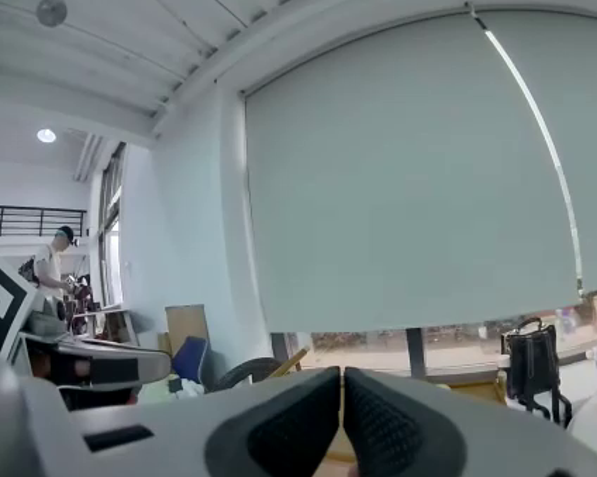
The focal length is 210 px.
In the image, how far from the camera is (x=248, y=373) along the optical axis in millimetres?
1081

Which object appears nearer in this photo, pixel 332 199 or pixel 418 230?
pixel 418 230

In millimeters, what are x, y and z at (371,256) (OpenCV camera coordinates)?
(354, 87, 997)

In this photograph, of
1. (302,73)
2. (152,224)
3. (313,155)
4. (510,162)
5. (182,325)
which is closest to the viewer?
(510,162)

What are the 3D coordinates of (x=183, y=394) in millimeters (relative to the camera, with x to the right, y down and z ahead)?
(-667, 816, 947)

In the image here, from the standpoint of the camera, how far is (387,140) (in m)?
0.998

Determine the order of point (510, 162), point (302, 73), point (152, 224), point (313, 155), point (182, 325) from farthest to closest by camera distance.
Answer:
point (152, 224)
point (182, 325)
point (302, 73)
point (313, 155)
point (510, 162)

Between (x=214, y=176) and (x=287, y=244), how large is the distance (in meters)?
0.680

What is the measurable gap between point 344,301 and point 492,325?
909 mm

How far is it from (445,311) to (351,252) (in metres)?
0.545

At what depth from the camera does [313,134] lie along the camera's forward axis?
4.113ft

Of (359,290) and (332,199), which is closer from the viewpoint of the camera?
(359,290)

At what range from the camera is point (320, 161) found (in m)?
1.206

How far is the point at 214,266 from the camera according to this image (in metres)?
1.345

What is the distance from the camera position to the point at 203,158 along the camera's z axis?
152.0cm

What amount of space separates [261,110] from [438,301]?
173.1 cm

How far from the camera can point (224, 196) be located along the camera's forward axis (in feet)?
4.498

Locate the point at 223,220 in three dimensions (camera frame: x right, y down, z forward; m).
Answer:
(-0.466, -0.116, 1.326)

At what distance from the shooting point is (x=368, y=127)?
106.4cm

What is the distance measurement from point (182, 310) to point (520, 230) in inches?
86.05

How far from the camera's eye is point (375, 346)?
3.825 ft

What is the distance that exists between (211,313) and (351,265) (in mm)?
975
